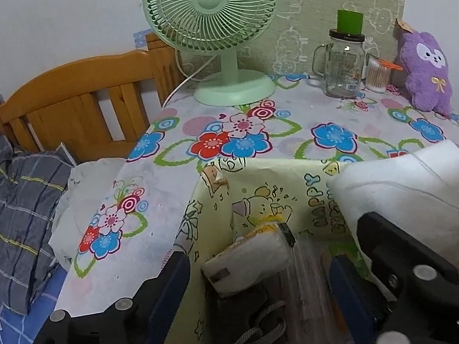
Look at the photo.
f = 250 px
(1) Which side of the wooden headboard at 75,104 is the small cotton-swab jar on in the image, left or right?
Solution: right
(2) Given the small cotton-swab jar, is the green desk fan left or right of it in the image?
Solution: left
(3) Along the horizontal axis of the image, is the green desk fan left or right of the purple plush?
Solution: left
